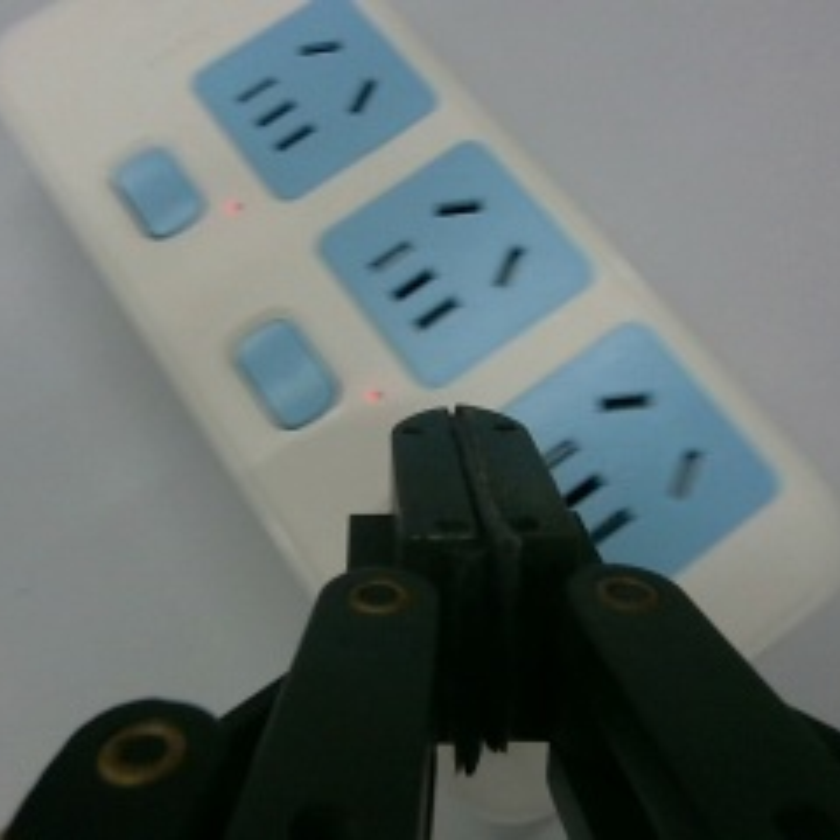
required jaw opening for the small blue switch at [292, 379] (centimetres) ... 1
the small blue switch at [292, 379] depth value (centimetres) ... 12
